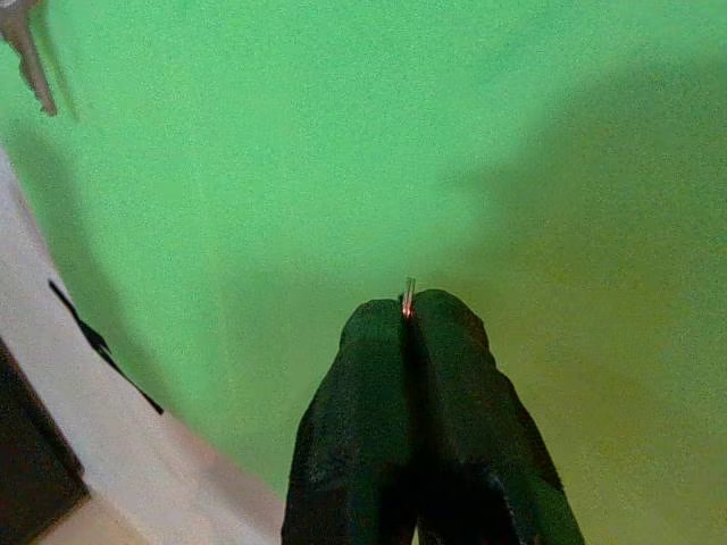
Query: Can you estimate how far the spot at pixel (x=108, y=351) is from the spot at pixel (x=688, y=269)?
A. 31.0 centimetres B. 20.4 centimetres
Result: A.
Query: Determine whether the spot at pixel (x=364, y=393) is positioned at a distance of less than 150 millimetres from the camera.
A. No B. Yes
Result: B.
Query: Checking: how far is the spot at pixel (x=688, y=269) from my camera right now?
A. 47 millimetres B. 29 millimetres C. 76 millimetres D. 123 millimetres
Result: C.
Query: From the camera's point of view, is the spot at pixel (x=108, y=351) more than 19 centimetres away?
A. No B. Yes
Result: B.
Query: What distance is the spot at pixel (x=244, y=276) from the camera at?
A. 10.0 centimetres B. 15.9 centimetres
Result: B.
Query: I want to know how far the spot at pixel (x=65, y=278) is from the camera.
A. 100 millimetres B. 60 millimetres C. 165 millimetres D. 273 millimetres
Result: D.
